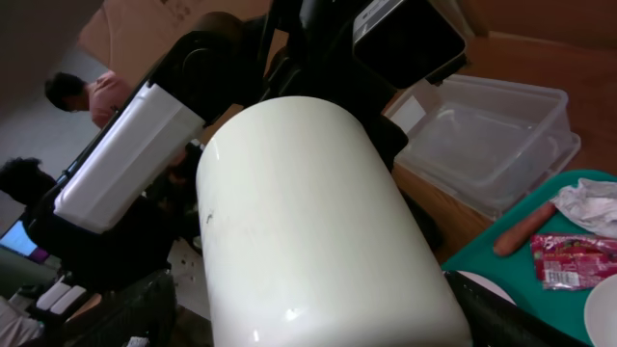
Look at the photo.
For alignment with the white plate at (x=601, y=304), is a left correction of the hand required?
No
What is the remaining forward travel for the fingers to reach the white plate at (x=601, y=304)? Use a full sentence.
The white plate at (x=601, y=304) lies ahead of the gripper tips, along the gripper axis, by 169 millimetres.
Give the vertical distance between the gripper's pointing direction and the white plate at (x=601, y=304) in the hand-mounted camera view. Use a full sentence.
On the wrist cam picture, the white plate at (x=601, y=304) is away from where the fingers aim, vertically, by 190 millimetres down.
